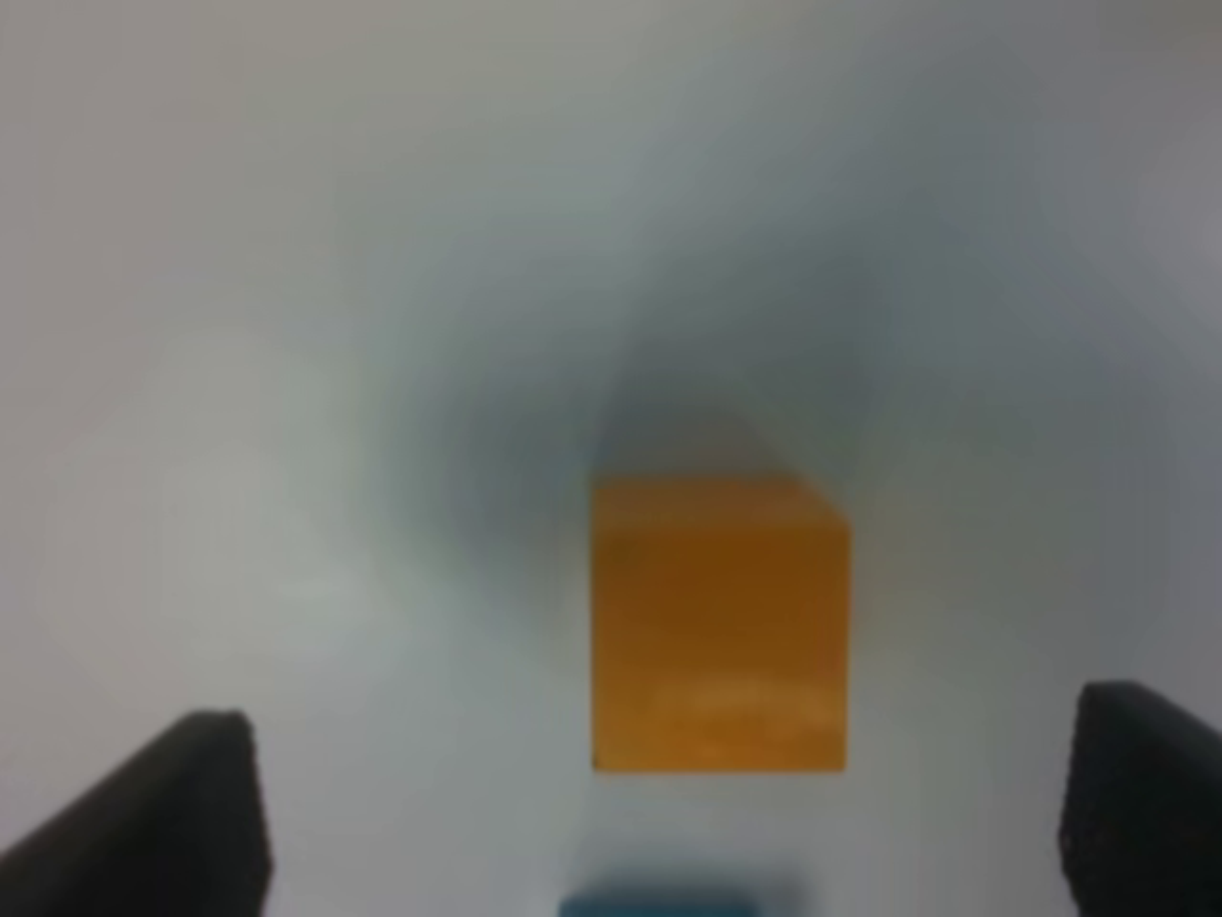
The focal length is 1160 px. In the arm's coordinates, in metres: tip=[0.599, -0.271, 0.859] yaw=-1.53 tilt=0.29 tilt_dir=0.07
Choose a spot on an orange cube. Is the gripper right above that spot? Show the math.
Orange cube: pixel (720, 623)
Going straight down, the gripper lands at: (621, 608)
Gap right in the image ≈ 0.015 m
Gap up in the image ≈ -0.003 m
Image right, in the arm's axes = (cos(yaw), sin(yaw)) = (cos(-1.53), sin(-1.53)) = (0.041, -0.999)
Image up, in the arm's axes = (-sin(yaw), cos(yaw)) = (0.999, 0.041)
Move = gap right * image right + gap up * image up = 0.015 * (0.041, -0.999) + (-0.003) * (0.999, 0.041) = (-0.002, -0.015) m
Target = tip + move = (0.599, -0.271) + (-0.002, -0.015) = (0.597, -0.286) m
Distance to move = sqrt((-0.002)^2 + (-0.015)^2) = 0.015 m
Lined up (within 0.02 m)? 0.015 < 0.02, so yes
